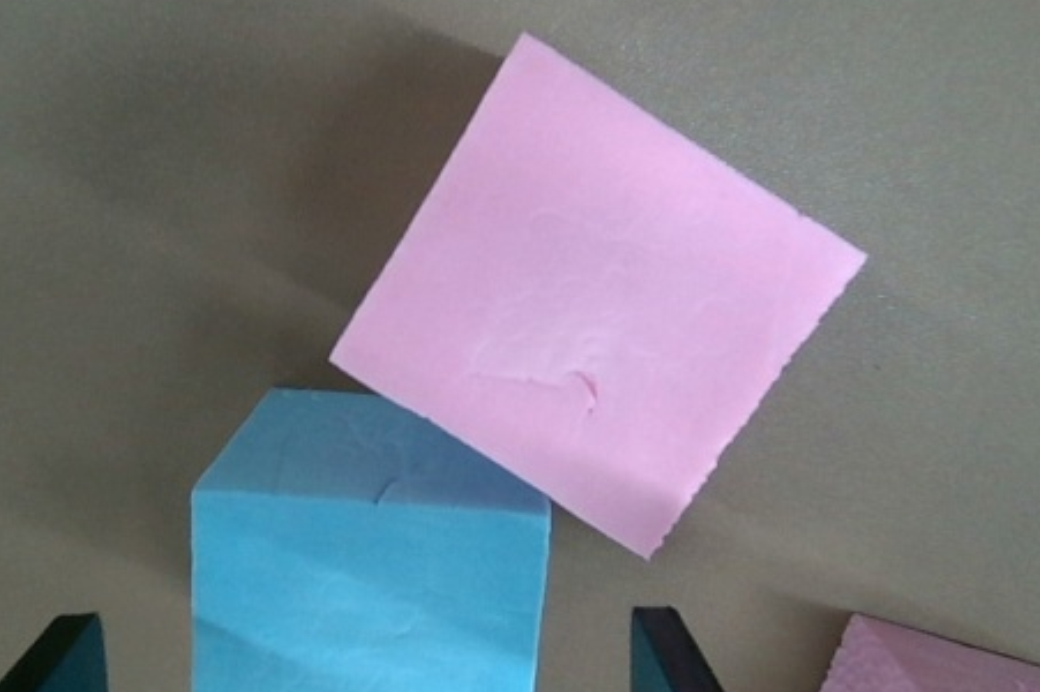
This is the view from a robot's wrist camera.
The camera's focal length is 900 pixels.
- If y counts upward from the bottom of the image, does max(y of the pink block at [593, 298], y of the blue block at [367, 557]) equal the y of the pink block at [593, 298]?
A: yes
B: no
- A
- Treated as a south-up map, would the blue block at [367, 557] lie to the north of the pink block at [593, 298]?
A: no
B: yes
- B
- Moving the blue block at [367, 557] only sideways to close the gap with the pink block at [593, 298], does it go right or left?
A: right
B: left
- A
